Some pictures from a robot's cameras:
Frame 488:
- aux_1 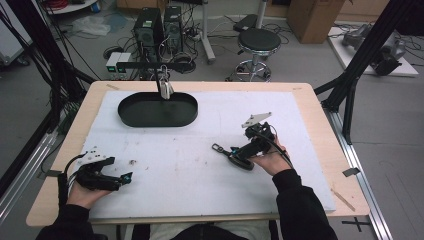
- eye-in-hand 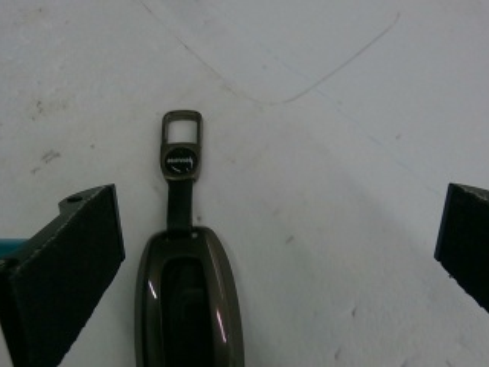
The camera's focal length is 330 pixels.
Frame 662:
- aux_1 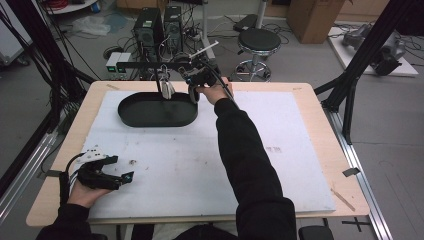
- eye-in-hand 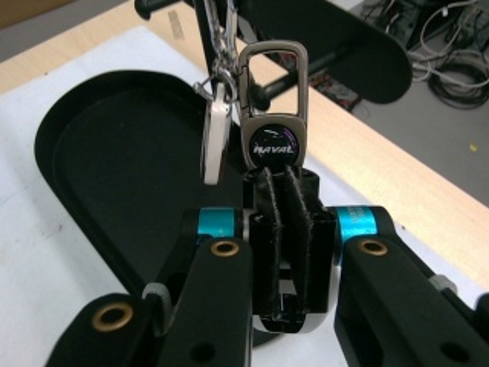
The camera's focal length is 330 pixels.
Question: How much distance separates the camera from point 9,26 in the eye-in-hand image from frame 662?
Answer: 1.431 m

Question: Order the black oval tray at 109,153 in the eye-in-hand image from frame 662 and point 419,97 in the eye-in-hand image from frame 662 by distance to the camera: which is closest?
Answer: The black oval tray at 109,153 in the eye-in-hand image from frame 662

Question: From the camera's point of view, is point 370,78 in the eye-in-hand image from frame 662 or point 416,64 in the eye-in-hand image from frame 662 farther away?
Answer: Point 416,64 in the eye-in-hand image from frame 662

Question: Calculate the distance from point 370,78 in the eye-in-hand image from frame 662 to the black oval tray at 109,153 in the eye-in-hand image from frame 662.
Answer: 0.270 m

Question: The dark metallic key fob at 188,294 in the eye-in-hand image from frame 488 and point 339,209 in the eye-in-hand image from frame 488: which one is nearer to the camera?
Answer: The dark metallic key fob at 188,294 in the eye-in-hand image from frame 488

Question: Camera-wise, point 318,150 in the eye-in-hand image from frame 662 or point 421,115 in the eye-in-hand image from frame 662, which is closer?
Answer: Point 318,150 in the eye-in-hand image from frame 662

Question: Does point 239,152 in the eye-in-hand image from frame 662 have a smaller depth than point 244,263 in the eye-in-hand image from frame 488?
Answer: Nope

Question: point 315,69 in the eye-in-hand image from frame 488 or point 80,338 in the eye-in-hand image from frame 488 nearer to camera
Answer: Point 80,338 in the eye-in-hand image from frame 488

